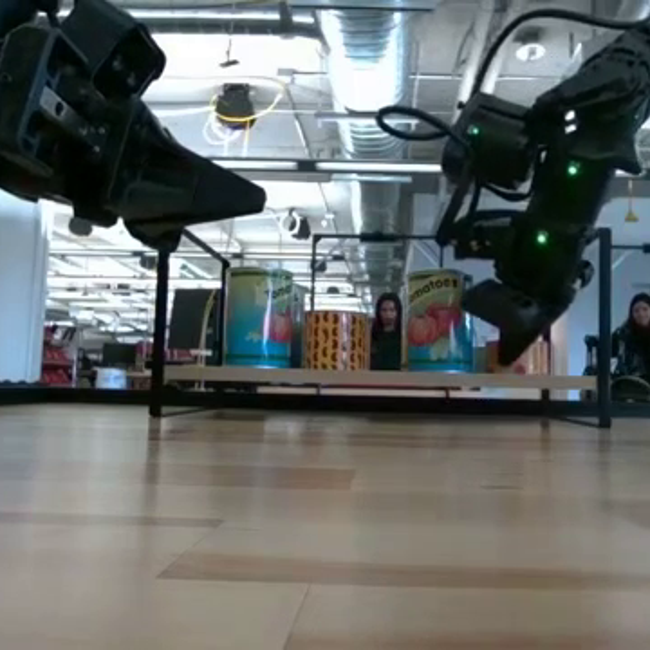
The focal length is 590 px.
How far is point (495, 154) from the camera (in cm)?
46.9
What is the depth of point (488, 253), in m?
0.512
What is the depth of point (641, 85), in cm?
43.7
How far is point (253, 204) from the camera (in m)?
0.320
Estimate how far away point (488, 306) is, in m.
0.450
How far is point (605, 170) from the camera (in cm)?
44.7
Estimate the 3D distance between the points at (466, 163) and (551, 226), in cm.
8.6
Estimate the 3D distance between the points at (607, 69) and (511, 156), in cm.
8.9
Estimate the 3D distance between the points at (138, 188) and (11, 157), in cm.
7.3
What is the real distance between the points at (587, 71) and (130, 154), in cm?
33.3
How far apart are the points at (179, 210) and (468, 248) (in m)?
0.263
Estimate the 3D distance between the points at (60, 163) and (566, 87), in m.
0.347
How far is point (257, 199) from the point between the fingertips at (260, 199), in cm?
0.5
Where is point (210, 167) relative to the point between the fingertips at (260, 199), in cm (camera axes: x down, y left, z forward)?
-1.5, 2.5, -1.1
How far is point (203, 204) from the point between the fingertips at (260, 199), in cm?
3.1
